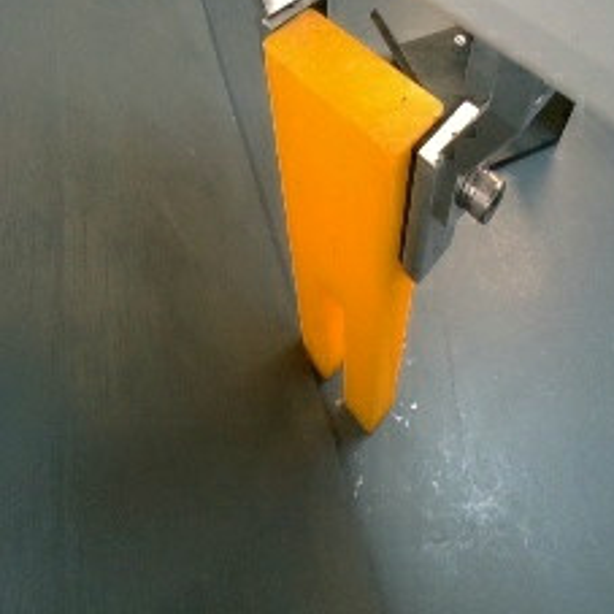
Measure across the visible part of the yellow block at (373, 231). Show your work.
Physical span ≈ 13.2 cm
Edges: (347, 36), (394, 387)
Span in the image = sqrt((394 - 347)^2 + (387 - 36)^2) = 354 px
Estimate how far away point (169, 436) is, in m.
0.153
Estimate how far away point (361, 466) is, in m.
0.218
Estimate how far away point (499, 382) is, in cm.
23.8
